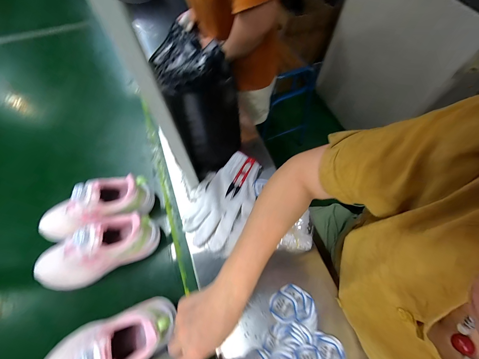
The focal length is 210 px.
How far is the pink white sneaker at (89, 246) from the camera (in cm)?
38.8
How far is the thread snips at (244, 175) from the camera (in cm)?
47.0
